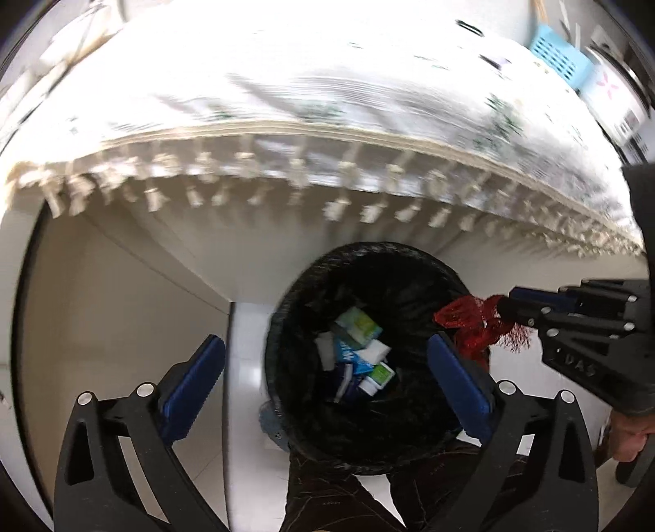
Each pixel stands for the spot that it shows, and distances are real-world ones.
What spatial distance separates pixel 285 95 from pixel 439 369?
0.146 meters

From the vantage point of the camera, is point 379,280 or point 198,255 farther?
point 198,255

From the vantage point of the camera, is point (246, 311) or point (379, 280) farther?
point (246, 311)

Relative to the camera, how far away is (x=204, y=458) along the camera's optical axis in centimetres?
49.9

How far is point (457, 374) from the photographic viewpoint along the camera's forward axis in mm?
79

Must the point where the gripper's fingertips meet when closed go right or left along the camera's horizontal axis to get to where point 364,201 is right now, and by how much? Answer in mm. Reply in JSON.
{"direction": "right", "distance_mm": 31}

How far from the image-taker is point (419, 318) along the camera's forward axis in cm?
38.3

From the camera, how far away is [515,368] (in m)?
0.856

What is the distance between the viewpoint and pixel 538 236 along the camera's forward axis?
0.214 meters

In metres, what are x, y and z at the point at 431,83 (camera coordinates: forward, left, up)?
(0.097, -0.056, 0.098)

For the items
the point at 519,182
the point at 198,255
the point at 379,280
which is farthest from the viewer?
the point at 198,255

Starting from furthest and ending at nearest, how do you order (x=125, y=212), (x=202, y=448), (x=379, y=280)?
(x=202, y=448) → (x=379, y=280) → (x=125, y=212)

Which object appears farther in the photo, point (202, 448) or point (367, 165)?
point (202, 448)

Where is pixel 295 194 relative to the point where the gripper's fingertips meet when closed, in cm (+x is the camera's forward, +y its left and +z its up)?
(6.0, 2.3, 9.3)

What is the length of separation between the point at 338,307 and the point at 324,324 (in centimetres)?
6.7

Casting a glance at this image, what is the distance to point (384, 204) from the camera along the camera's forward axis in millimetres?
189

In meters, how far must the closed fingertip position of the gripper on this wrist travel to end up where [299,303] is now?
0.144

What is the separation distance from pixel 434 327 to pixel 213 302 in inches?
21.44

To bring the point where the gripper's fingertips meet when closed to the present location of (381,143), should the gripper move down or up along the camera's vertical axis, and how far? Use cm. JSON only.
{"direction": "up", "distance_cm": 10.5}

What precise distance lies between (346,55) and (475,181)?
11.7 cm

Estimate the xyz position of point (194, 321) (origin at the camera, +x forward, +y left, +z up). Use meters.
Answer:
(0.503, 0.292, -0.119)

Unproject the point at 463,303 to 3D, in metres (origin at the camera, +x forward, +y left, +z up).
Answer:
(0.170, -0.106, -0.026)

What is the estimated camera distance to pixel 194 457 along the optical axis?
43.2 cm

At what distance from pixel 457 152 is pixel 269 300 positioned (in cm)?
70.5

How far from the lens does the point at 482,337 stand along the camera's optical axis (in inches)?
6.19

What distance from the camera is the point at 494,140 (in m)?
0.114
